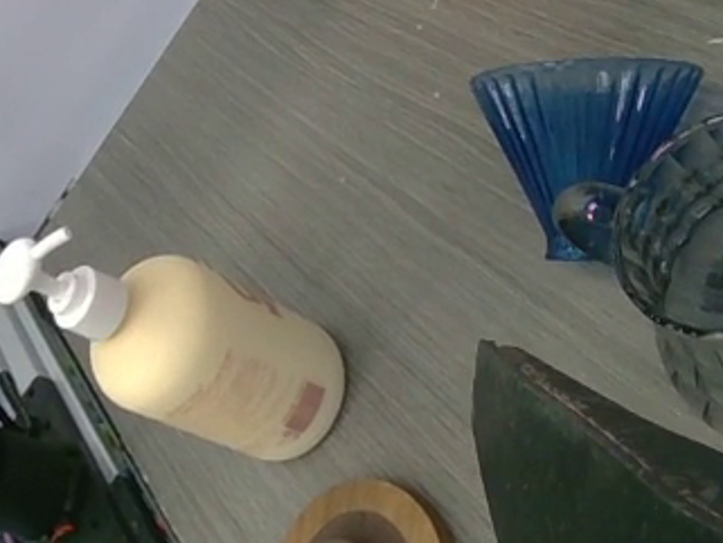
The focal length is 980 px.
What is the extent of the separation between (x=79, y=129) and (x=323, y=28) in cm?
29.0

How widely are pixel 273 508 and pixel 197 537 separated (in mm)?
57

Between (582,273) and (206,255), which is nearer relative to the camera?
(582,273)

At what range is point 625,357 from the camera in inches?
16.76

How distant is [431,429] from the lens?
0.473 meters

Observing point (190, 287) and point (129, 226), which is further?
point (129, 226)

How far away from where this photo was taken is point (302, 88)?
633 millimetres

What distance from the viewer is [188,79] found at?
28.64 inches

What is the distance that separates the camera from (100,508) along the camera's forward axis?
1.914 feet

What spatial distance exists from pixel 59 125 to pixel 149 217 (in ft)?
0.612

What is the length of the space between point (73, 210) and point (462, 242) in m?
0.384

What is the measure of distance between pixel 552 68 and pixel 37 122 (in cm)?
53.8

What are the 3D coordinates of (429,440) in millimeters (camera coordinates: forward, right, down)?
(470, 30, 79)

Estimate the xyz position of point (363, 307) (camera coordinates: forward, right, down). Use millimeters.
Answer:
(528, -1, 19)

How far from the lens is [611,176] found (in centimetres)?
41.3

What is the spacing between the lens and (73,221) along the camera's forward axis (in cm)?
75.6

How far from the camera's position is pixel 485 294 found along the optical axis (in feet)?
1.583

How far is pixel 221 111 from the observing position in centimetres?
68.1

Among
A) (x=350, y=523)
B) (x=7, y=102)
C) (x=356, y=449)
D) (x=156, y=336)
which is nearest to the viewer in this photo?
(x=156, y=336)

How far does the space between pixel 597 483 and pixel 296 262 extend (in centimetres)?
47.3

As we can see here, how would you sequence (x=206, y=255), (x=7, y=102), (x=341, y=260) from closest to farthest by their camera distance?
(x=341, y=260)
(x=206, y=255)
(x=7, y=102)

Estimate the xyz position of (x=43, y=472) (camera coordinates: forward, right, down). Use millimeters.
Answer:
(583, -197, 124)

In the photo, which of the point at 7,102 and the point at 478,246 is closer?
the point at 478,246
